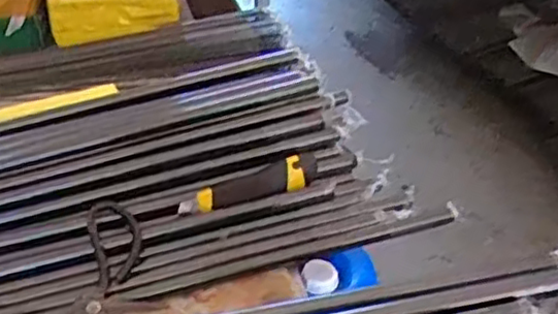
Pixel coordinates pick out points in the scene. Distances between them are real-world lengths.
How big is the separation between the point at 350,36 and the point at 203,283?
209.9 centimetres

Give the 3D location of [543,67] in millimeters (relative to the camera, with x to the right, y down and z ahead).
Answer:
(867, -292, 2324)

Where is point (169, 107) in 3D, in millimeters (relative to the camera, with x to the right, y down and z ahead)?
(-130, -58, 821)

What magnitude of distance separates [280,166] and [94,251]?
0.717ft

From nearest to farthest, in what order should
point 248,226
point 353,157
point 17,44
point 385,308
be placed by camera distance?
point 385,308, point 248,226, point 353,157, point 17,44

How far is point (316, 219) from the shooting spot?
74.3 centimetres

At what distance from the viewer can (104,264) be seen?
0.681m

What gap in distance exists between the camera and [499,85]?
2.510 m

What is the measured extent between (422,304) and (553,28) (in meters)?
2.057

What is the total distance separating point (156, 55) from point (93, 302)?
0.520 m

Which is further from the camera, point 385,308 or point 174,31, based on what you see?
point 174,31

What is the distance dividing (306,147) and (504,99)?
1.872m

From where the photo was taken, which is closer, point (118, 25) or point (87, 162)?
point (87, 162)

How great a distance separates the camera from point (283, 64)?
2.888 feet

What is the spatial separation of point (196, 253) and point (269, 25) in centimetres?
48.0

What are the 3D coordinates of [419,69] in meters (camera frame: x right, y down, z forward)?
(0.509, -0.316, 2.554)

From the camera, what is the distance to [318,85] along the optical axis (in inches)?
32.87

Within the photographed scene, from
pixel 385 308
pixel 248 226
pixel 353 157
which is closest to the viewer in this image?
pixel 385 308

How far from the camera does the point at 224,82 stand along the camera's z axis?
859 mm

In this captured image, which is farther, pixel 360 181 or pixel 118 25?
pixel 118 25

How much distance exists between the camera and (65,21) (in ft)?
3.478

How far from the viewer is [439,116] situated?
2.525 metres

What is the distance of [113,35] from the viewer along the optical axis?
1.097 metres
